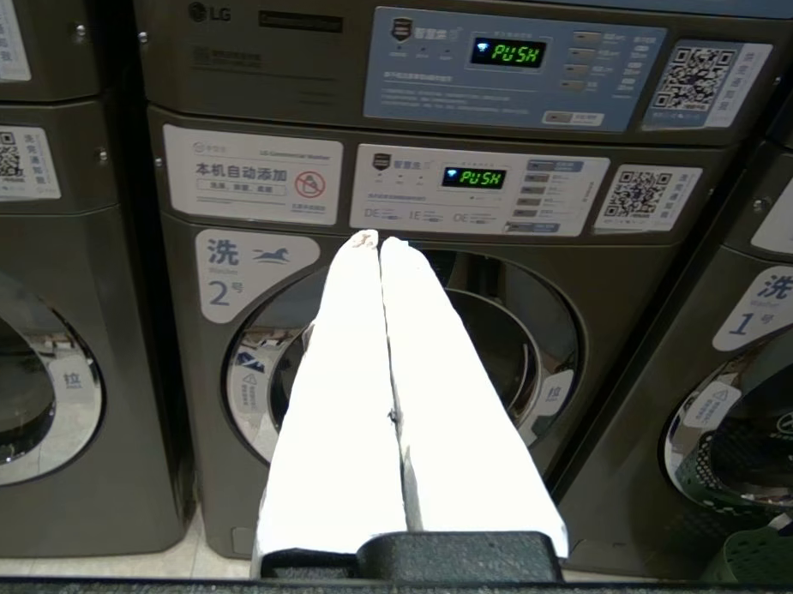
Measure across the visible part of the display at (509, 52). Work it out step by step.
Real size ≈ 6.9 cm
Edge pixels: (472, 50), (544, 55)
Apparent size = √((544 − 472)² + (55 − 50)²) = 72 px
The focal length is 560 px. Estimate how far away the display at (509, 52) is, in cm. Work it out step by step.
Distance = focal length × real size ÷ apparent size = 560 × 6.9 ÷ 72 = 53.7 cm
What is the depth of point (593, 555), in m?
1.151
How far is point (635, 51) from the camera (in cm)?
52.2
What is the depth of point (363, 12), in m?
0.494
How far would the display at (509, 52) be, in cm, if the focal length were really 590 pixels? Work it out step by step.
Distance = focal length × real size ÷ apparent size = 590 × 6.9 ÷ 72 = 56.5 cm
